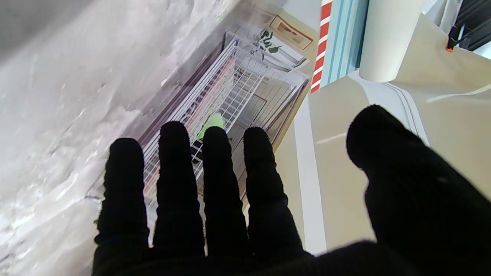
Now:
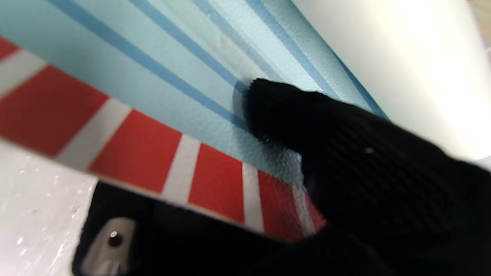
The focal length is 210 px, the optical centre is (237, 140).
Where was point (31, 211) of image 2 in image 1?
[80, 65]
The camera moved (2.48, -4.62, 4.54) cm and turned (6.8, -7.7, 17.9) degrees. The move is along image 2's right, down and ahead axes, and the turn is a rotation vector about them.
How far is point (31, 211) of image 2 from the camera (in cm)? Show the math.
In image 1: (80, 65)
Lens distortion: small
Without the rotation = (80, 65) rotated by (-6.8, 7.7, -17.9) degrees = (113, 139)
Parallax in x = 113 - 31 = 82 px
Pixels from centre = 113 - 237 = -124 px
Depth = (focal length · move right - pixels from centre · move ahead) / parallax = (210 · 2.48 - (-124) · 4.54) / 82 = (520.8 - (-562.96)) / 82 = 1083.76 / 82 = 13.2 cm
